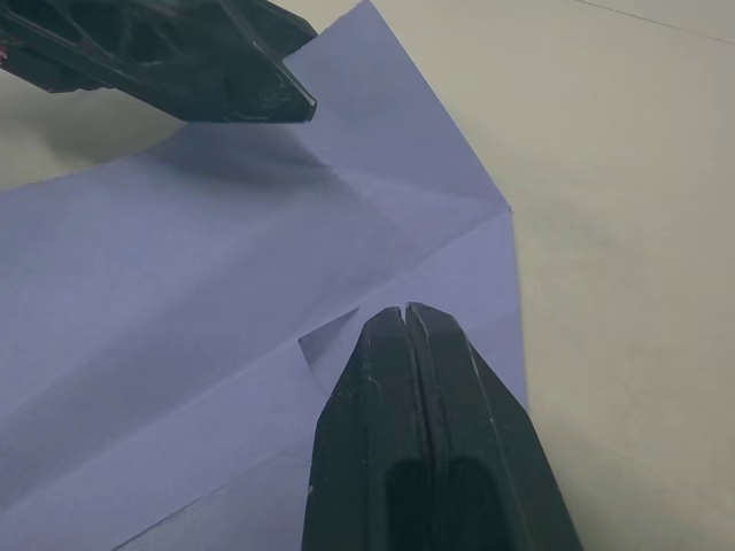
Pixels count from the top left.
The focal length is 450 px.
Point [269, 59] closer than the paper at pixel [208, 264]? Yes.
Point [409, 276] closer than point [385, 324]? No.
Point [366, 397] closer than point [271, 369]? Yes.
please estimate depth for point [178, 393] Depth: 9.4 centimetres.
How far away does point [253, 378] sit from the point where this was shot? I'd estimate 9.7 centimetres.
